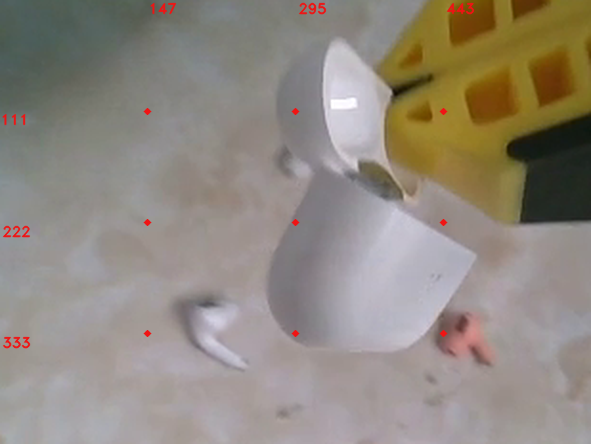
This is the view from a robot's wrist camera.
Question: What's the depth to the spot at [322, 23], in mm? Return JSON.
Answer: {"value_mm": 404}

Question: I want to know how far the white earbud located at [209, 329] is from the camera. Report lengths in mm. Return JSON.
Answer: {"value_mm": 308}

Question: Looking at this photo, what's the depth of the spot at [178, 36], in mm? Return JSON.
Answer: {"value_mm": 362}

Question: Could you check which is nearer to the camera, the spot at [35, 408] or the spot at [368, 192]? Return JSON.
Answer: {"value": "spot at [368, 192]"}

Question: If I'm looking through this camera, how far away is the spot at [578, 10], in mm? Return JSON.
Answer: {"value_mm": 146}

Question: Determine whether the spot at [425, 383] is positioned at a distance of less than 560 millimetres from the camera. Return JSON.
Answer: {"value": true}

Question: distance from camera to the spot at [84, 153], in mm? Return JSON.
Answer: {"value_mm": 321}

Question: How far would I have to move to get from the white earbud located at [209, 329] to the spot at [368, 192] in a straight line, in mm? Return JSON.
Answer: {"value_mm": 195}

